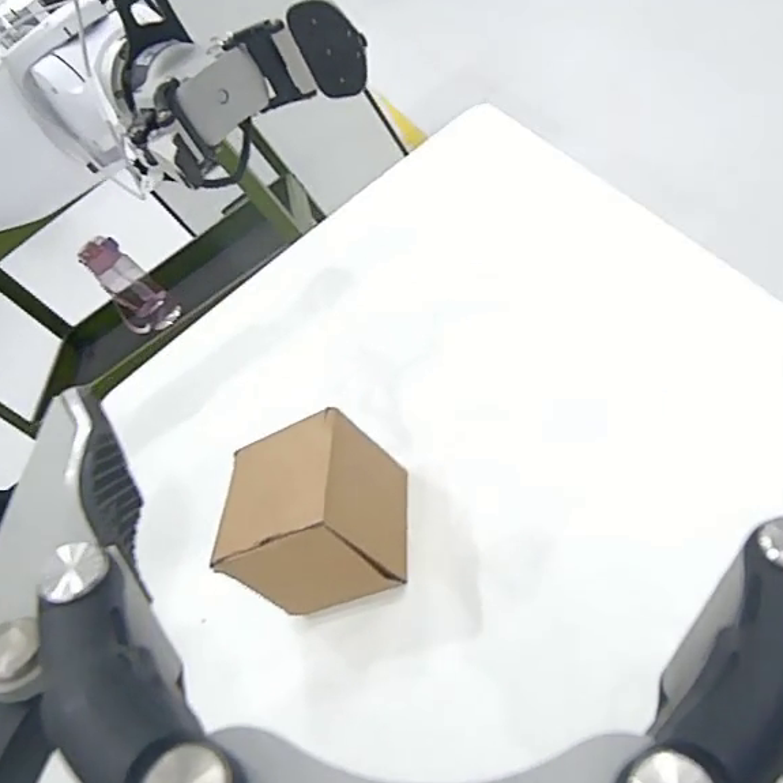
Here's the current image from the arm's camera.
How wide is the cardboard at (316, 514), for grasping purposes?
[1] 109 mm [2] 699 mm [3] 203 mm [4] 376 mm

[1] 109 mm

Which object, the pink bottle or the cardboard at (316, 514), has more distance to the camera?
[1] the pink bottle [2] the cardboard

[1] the pink bottle

